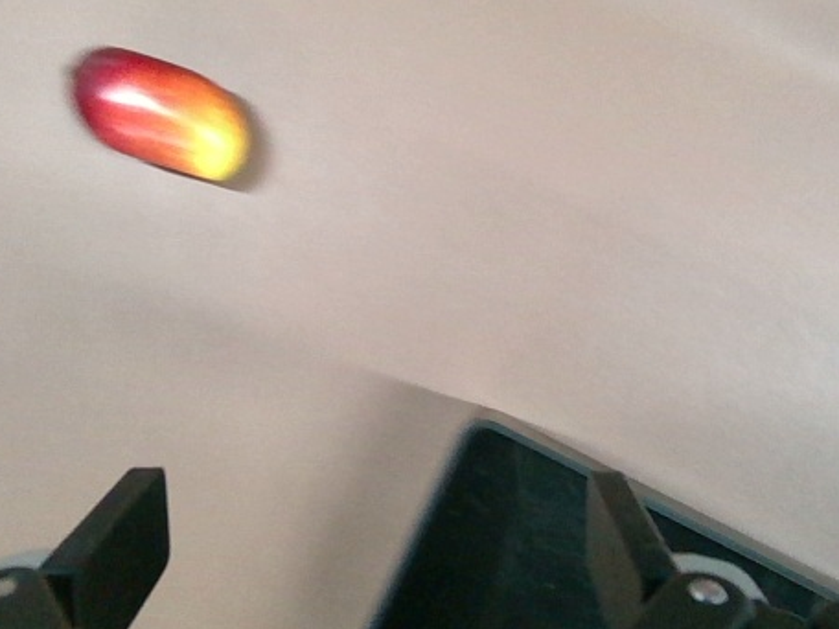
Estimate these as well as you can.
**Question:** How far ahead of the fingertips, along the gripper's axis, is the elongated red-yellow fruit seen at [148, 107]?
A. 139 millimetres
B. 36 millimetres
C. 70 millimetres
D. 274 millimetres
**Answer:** D

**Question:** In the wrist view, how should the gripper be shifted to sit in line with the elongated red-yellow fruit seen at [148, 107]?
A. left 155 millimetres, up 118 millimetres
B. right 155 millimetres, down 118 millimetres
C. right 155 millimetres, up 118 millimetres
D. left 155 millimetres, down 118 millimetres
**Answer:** A

